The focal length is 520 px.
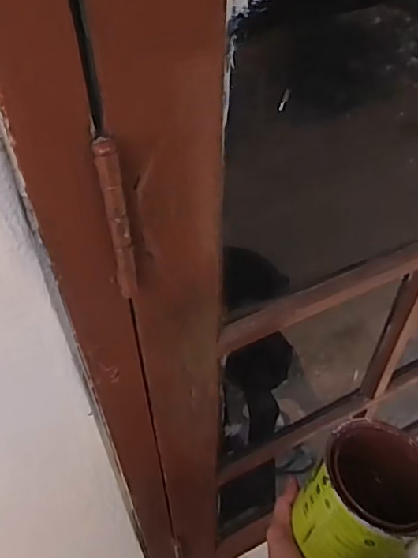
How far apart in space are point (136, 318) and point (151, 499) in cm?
32.1

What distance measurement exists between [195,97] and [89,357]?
0.613 feet

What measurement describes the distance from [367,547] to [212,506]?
11.53 inches

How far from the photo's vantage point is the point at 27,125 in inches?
8.59

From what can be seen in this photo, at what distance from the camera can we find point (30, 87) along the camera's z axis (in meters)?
0.208

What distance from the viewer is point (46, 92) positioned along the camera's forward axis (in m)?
0.212

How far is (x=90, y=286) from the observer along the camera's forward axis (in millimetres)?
306

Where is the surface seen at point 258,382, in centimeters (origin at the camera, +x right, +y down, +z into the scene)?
(6.9, 14.5, 73.7)

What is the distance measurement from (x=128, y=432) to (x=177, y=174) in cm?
26.0

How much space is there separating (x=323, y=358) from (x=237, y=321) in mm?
2063

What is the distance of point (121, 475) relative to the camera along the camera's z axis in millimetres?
503

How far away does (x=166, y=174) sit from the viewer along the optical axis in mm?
278

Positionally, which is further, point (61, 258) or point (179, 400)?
point (179, 400)

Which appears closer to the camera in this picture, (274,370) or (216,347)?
(216,347)

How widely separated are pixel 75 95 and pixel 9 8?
0.141ft

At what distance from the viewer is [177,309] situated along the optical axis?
0.366 m

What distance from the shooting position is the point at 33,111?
215 mm

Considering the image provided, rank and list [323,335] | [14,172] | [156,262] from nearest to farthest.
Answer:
[14,172]
[156,262]
[323,335]

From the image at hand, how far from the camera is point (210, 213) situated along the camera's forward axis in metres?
0.322

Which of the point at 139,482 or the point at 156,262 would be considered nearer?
the point at 156,262

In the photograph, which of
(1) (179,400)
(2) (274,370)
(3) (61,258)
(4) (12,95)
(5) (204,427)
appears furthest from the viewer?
(2) (274,370)

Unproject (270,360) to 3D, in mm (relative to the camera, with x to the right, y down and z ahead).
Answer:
(88, 115, 743)

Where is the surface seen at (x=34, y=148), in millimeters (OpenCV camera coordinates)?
(-78, -58, 227)
